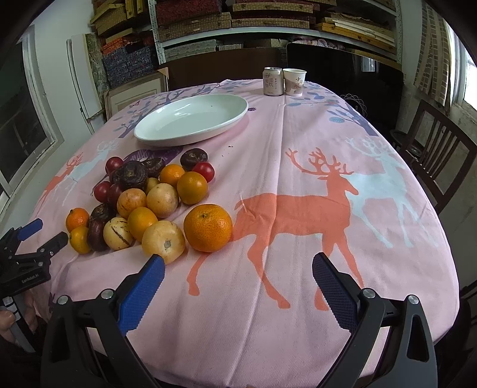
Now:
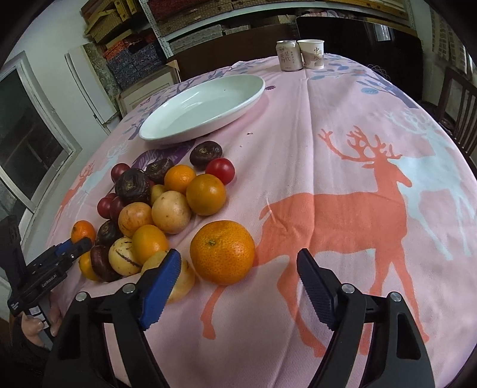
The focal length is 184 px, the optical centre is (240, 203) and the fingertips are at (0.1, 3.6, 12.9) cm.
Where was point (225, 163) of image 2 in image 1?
[208, 166]
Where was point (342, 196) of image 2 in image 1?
[299, 197]
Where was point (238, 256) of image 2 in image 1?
[222, 226]
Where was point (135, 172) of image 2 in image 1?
[137, 164]
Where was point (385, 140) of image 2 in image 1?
[341, 160]
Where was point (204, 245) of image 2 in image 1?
[198, 217]
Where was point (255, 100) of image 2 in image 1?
[238, 119]
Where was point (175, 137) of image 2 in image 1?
[168, 141]
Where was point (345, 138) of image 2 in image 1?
[307, 156]
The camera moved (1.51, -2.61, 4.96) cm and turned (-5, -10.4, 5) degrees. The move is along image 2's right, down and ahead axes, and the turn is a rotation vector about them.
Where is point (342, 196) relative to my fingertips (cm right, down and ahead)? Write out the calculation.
Match in image 1: (299, 197)
Lens distortion: large, but it has little effect on this depth
Corrected for the turn = (299, 197) rotated by (5, 10.4, -5) degrees = (338, 173)
Shift in y = 173 − 196 = -23 px
Pixels from centre = 173 − 203 = -30 px
Depth = (focal length × move down − pixels from centre × move ahead) ÷ shift = (184 × (-2.61) − (-30) × 4.96) ÷ (-23) = (-480.24 − (-148.8)) ÷ (-23) = -331.44 ÷ (-23) = 14.4 cm
Right of the camera ≈ 9.1 cm
Down from the camera ≈ -0.6 cm
Offset = (right, down, depth) − fingertips = (9.1, -0.6, 14.4) − (0.1, 3.6, 12.9) = (9.0, -4.2, 1.5) cm
Would the fingertips close on that exact spot? no
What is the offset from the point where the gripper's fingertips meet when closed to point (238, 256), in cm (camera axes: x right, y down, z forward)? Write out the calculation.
Match in image 1: (222, 226)
Lens distortion: small
Corrected for the turn = (222, 226) rotated by (5, 10.4, -5) degrees = (257, 210)
Shift in y = 210 − 256 = -46 px
Pixels from centre = 210 − 203 = 7 px
Depth = (focal length × move down − pixels from centre × move ahead) ÷ shift = (184 × (-2.61) − 7 × 4.96) ÷ (-46) = (-480.24 − 34.72) ÷ (-46) = -514.96 ÷ (-46) = 11.2 cm
Right of the camera = (x − centre x) × depth ÷ focal length = (238 − 240) × 11.2 ÷ 184 = -0.1 cm
Down from the camera = (y − centre y) × depth ÷ focal length = (256 − 203) × 11.2 ÷ 184 = 3.2 cm
Offset = (right, down, depth) − fingertips = (-0.1, 3.2, 11.2) − (0.1, 3.6, 12.9) = (-0.2, -0.4, -1.7) cm
Would the fingertips close on that exact spot? yes
